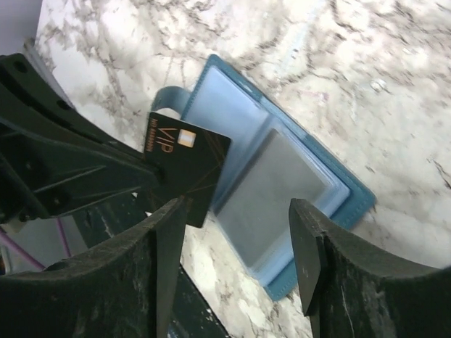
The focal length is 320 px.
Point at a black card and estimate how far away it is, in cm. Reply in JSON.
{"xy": [185, 149], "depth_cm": 20.2}
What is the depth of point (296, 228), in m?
0.14
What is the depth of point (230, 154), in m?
0.23
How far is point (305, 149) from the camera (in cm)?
19.5
